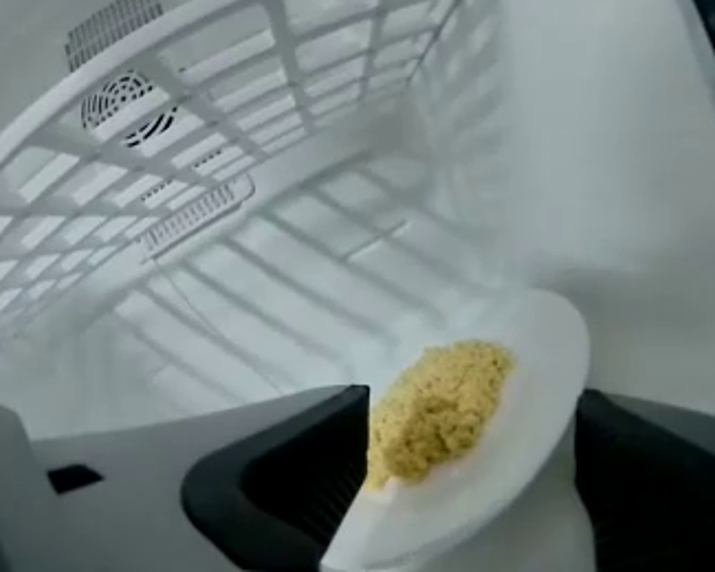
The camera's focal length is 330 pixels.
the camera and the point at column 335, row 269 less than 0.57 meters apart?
Yes.
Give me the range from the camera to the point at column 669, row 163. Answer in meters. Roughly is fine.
Around 0.06 meters.
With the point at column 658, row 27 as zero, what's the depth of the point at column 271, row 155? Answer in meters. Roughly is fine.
It's 0.17 meters farther away.
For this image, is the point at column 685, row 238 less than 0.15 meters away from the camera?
Yes.
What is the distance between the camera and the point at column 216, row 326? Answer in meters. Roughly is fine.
0.26 meters from the camera.
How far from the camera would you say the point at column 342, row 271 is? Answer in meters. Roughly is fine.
It's roughly 0.25 meters from the lens.
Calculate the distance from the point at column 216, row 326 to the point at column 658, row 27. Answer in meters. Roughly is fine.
Estimated: 0.29 meters.
